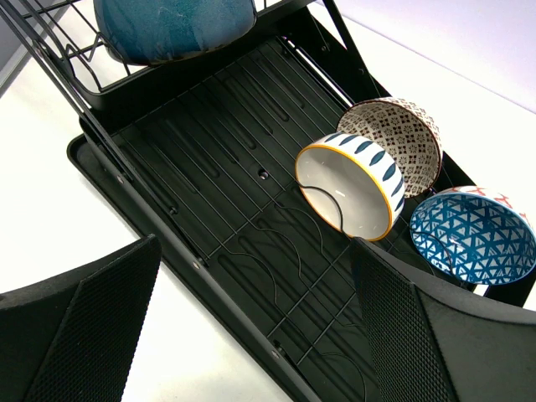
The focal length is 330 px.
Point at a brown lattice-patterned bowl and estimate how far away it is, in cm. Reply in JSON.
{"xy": [395, 123], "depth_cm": 36.4}
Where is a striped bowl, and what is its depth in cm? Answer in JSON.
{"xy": [350, 180], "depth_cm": 34.0}
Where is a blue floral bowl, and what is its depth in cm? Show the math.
Position in the image: (147, 33)
Edge pixels: (101, 32), (246, 32)
Apparent span = 246 − 101 = 145 px
Physical span ≈ 10.5 cm
Depth = focal length × physical span / apparent span = 330 × 10.5 / 145 = 23.9 cm
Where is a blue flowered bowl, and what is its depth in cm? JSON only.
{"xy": [470, 232], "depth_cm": 37.9}
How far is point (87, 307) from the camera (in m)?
0.090
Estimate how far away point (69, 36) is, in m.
0.385
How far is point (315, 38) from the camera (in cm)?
38.4
